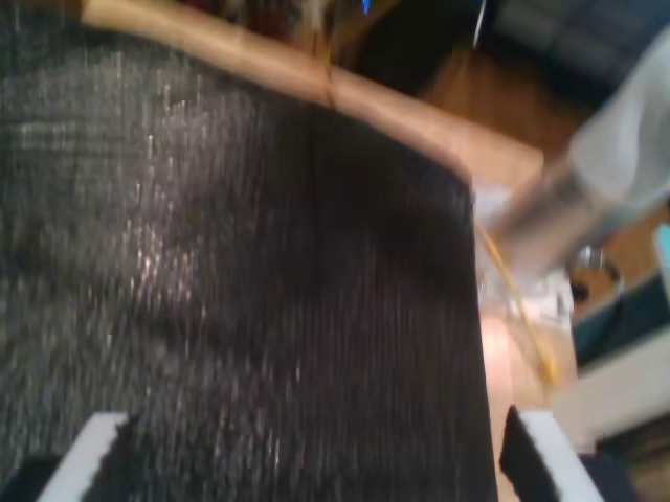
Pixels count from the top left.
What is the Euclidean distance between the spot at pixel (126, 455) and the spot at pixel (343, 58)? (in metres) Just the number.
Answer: 2.02
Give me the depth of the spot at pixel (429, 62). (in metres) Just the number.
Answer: 1.92
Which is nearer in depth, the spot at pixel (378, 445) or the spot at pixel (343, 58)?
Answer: spot at pixel (378, 445)
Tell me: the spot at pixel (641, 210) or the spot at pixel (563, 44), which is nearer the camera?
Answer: spot at pixel (641, 210)
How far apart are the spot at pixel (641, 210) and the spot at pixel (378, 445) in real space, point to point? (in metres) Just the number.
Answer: 0.34
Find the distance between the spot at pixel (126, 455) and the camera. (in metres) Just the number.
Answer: 0.12
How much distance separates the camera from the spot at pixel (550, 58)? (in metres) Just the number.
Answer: 2.72
